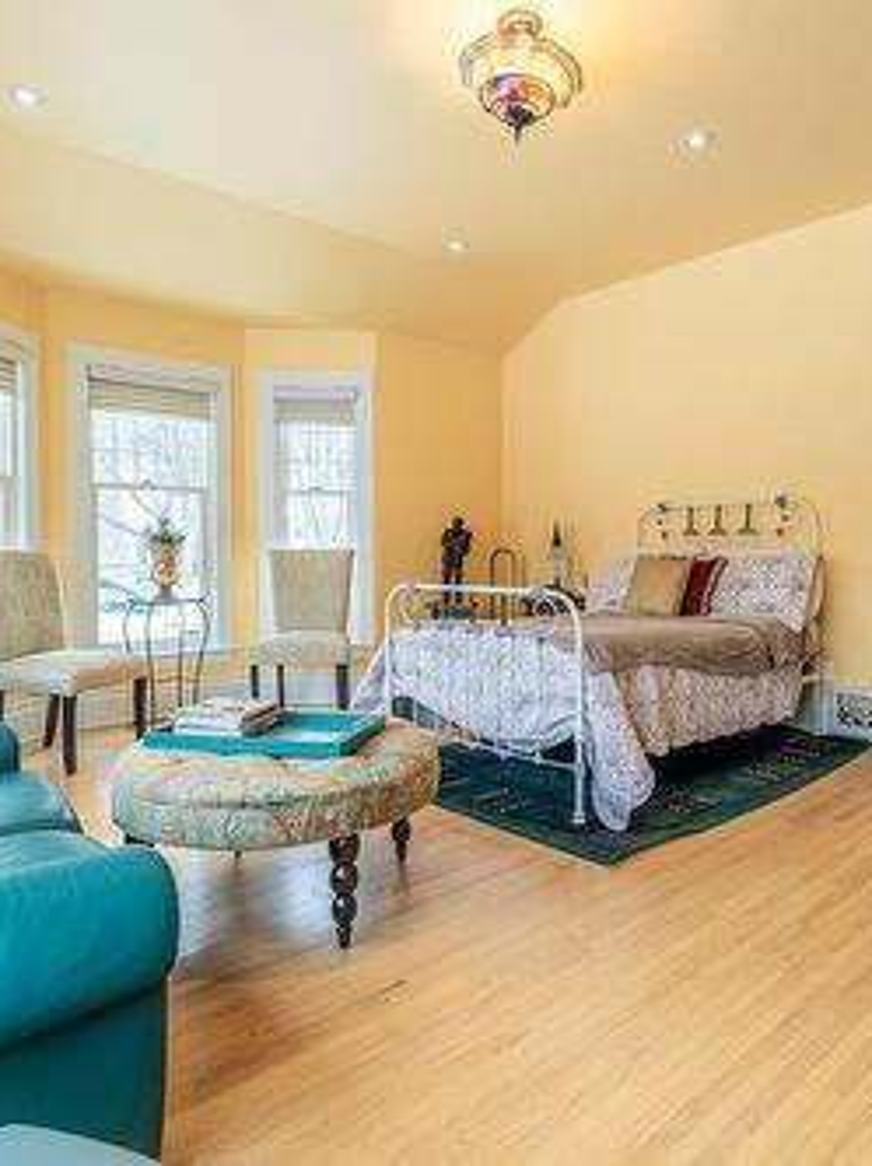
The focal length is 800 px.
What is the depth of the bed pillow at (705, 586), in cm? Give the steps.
Edges: (711, 557), (691, 616)
Actual size ≈ 36.0 cm
Apparent size = √((711 − 691)² + (616 − 557)²) = 62 px
Distance from the camera = focal length × actual size ÷ apparent size = 800 × 36.0 ÷ 62 = 464.5 cm
